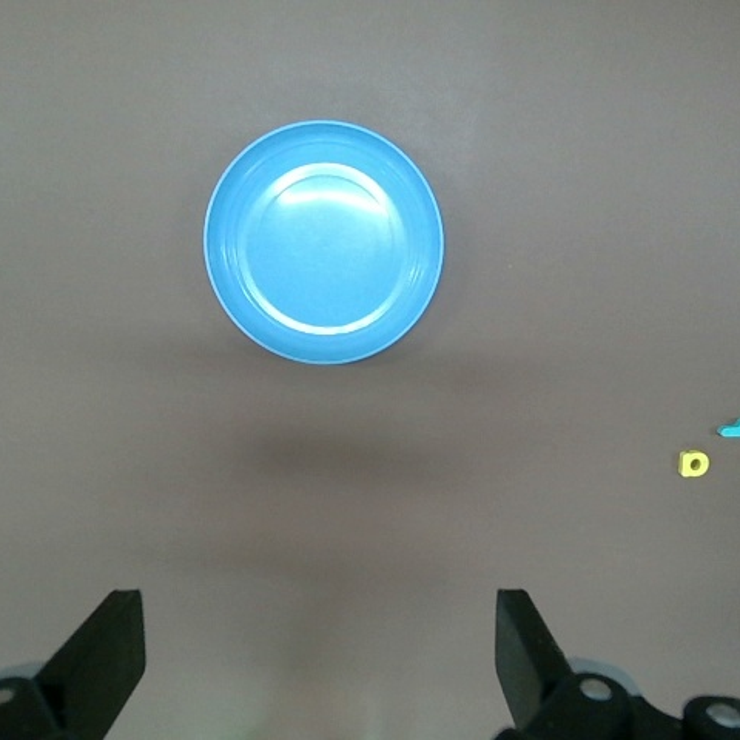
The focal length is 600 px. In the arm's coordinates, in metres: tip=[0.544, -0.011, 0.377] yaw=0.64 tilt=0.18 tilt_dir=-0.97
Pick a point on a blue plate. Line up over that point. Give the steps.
Blue plate: pixel (324, 242)
Going straight down, the gripper lands at: (350, 335)
Error right in the image: about -0.021 m
Error up in the image: about 0.078 m
Image right, in the arm's axes = (cos(yaw), sin(yaw)) = (cos(0.64), sin(0.64)) = (0.802, 0.597)
Image up, in the arm's axes = (-sin(yaw), cos(yaw)) = (-0.597, 0.802)
Move = error right * image right + error up * image up = -0.021 * (0.802, 0.597) + 0.078 * (-0.597, 0.802) = (-0.063, 0.050) m
New position = tip + move = (0.544, -0.011) + (-0.063, 0.050) = (0.481, 0.039) m
Length of the move = sqrt((-0.063)^2 + 0.050^2) = 0.080 m
Lined up before the move (within 0.02 m)? 0.080 >= 0.02, so no
